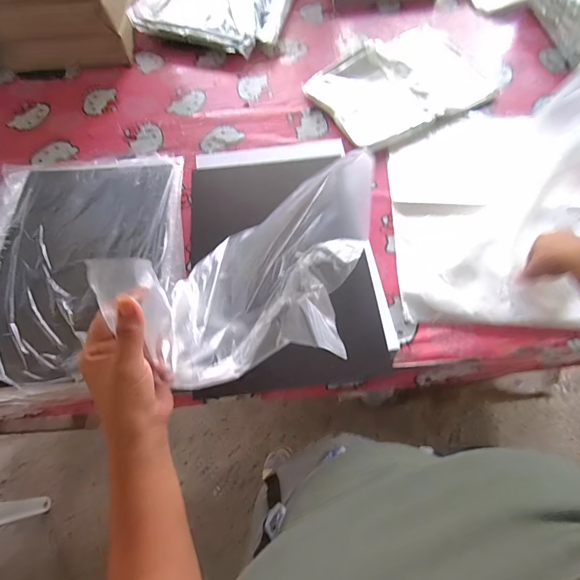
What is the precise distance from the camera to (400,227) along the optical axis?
0.589m

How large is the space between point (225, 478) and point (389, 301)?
38.90 inches

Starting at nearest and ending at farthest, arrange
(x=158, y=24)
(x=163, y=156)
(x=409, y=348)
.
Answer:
(x=409, y=348) < (x=163, y=156) < (x=158, y=24)

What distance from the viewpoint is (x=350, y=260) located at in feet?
1.208

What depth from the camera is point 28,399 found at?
0.463 metres

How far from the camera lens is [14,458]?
1.324m

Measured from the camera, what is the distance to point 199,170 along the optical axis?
2.019 feet

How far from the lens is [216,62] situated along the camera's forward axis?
2.625 ft

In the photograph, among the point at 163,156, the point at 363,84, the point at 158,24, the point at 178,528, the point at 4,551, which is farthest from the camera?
the point at 4,551

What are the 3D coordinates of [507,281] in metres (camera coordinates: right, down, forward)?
(0.321, -0.012, 0.532)

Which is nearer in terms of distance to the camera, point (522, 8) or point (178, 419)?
point (522, 8)

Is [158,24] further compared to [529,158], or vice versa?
[158,24]

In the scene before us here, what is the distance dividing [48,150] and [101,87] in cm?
19.2

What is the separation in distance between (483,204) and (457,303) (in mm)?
179

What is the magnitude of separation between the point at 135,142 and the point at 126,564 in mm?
676

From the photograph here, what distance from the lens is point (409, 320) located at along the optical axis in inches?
20.30

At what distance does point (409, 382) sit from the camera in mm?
535

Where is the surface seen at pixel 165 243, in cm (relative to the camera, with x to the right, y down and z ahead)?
(-19.3, -7.2, 55.6)

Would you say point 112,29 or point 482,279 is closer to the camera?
point 482,279

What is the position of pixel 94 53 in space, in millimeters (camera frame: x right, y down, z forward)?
(-417, -505, 771)

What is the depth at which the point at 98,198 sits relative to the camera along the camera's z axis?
60.3cm

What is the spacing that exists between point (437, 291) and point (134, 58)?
2.684ft

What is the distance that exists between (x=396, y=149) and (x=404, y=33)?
34.6cm
